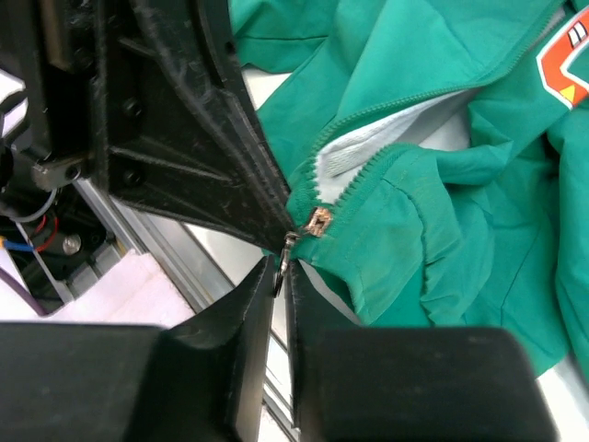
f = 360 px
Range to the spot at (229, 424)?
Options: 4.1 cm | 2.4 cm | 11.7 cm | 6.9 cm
6.9 cm
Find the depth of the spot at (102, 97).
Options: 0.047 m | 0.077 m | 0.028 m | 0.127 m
0.127 m
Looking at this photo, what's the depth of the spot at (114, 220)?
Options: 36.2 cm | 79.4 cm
36.2 cm
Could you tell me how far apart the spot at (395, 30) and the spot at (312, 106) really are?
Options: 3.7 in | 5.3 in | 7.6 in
3.7 in
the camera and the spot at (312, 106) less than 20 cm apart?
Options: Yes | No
No
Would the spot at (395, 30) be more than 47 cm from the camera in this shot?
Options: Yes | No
No
